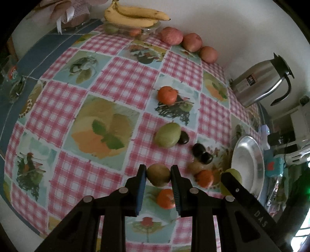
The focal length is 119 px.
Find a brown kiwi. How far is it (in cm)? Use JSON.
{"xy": [158, 174], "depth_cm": 10.3}
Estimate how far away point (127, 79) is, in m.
0.234
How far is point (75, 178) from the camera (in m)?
0.154
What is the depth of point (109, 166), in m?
0.181
